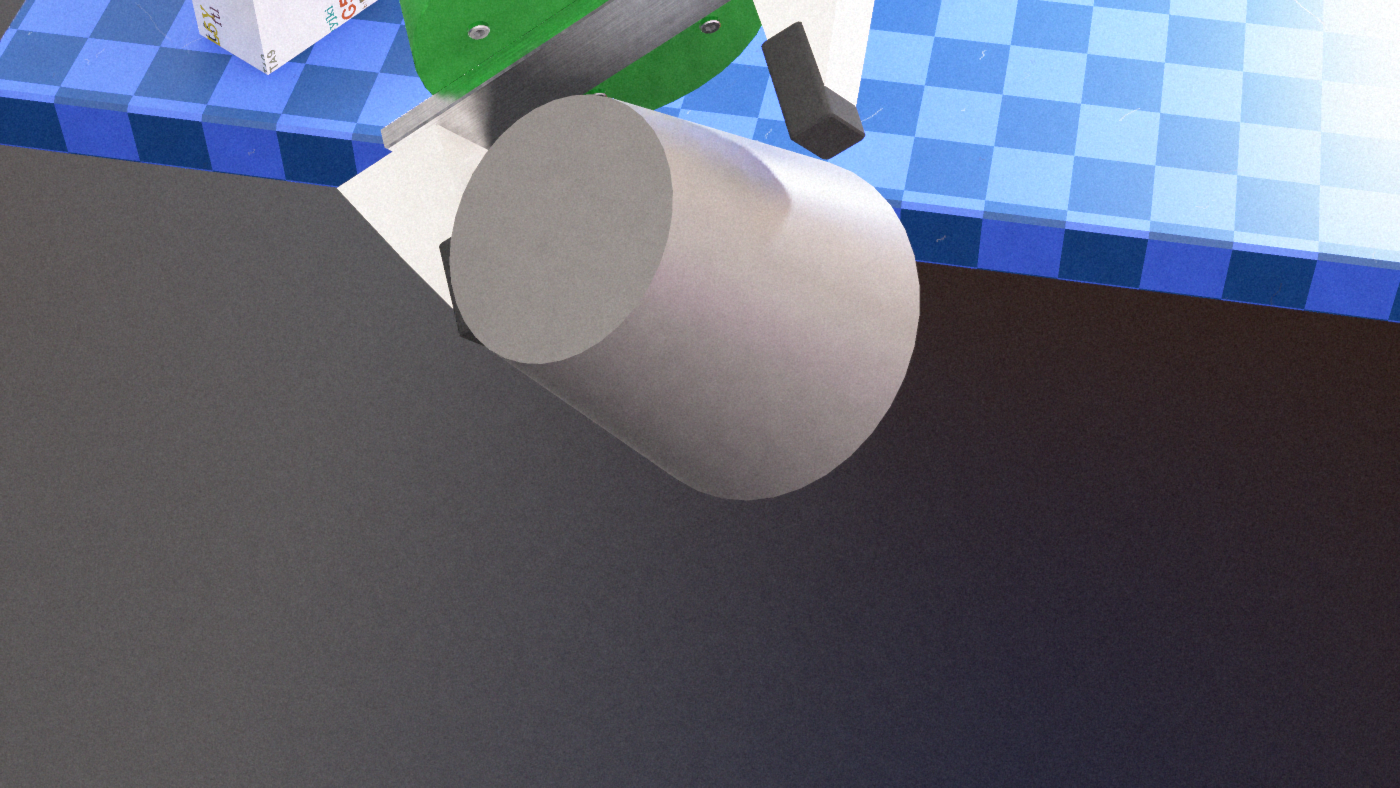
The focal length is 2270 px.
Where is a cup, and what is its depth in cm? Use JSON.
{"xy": [689, 290], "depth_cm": 44.5}
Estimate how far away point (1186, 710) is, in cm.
173.3
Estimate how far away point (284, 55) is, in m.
0.886
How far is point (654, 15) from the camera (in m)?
0.507
